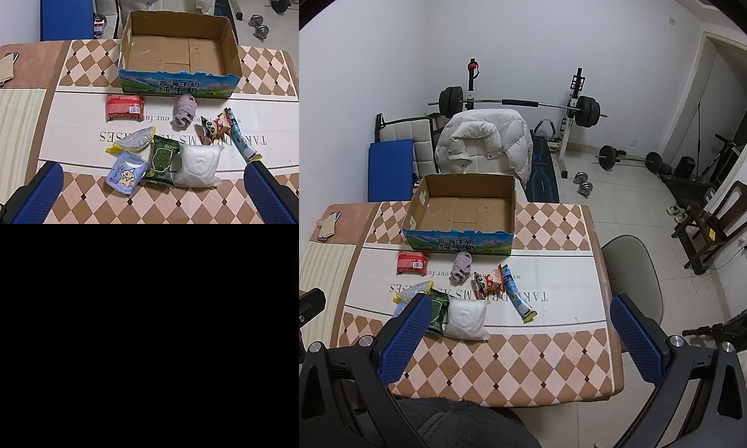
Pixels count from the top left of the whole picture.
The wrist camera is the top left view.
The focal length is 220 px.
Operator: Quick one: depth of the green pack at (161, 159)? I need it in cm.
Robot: 51.5 cm
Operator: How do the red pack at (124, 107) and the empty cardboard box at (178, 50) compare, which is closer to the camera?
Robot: The red pack
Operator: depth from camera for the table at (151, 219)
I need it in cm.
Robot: 45.4 cm
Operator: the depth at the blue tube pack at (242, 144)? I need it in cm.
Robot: 55.0 cm
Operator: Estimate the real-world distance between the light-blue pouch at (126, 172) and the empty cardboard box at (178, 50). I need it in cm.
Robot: 43.0 cm
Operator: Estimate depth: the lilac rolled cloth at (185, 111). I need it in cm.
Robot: 56.2 cm
